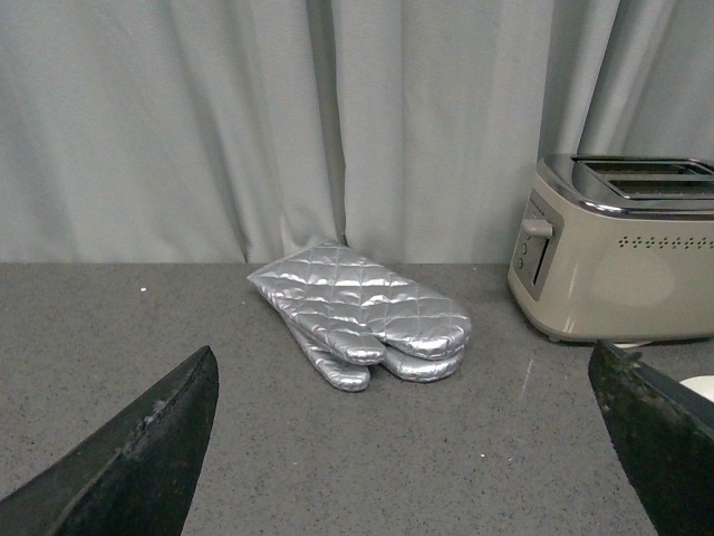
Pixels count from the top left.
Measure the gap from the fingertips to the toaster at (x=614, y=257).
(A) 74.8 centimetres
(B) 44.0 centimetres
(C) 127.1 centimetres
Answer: B
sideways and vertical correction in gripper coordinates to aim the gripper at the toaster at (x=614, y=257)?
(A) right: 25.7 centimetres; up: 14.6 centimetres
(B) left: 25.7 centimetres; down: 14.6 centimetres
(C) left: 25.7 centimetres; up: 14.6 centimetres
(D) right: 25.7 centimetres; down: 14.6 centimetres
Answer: D
